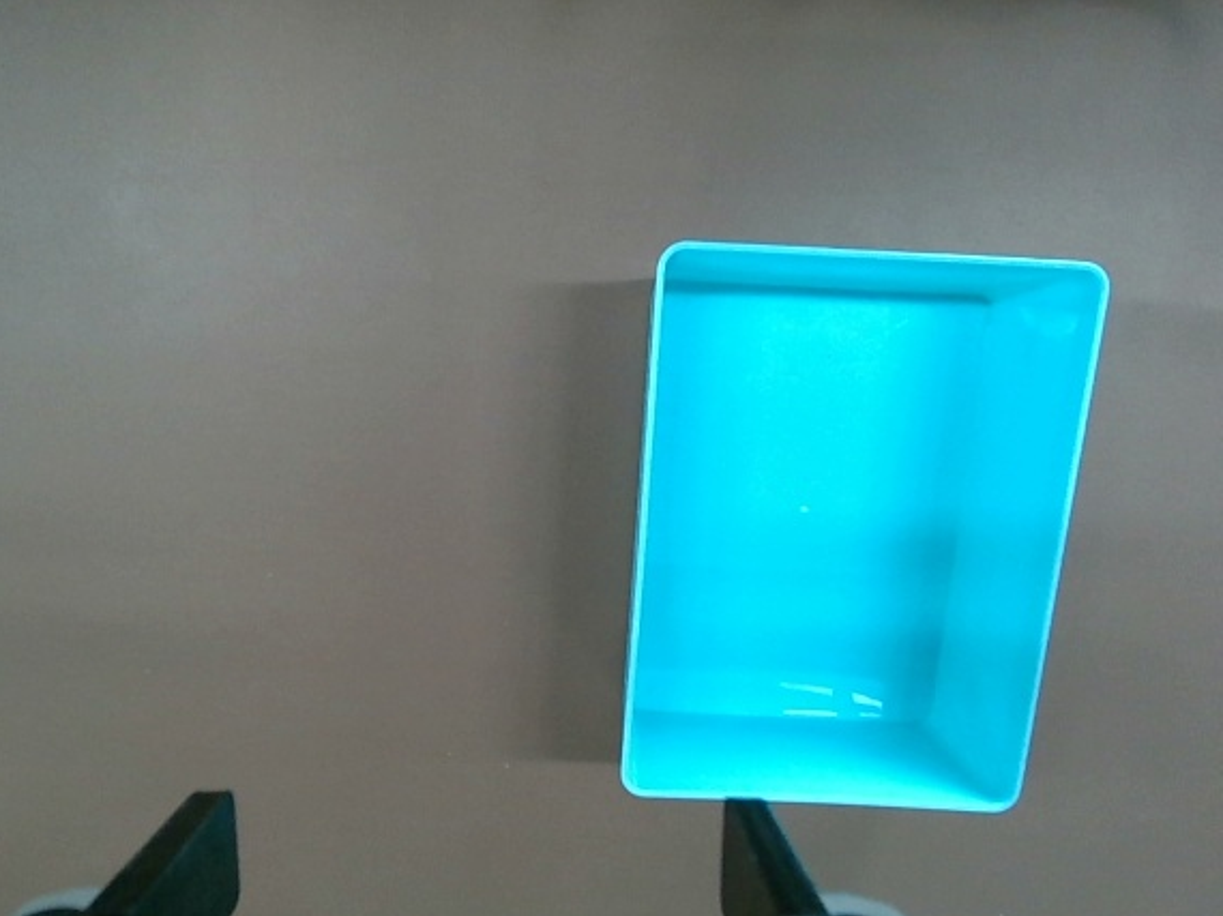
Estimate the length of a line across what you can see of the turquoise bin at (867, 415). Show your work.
Actual span: about 25.1 cm
Opposite edges: (640, 512), (1062, 542)
Span in the image = sqrt((1062 - 640)^2 + (542 - 512)^2) = 423 px
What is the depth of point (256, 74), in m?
0.521
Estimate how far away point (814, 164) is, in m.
0.526
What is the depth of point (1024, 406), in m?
0.514
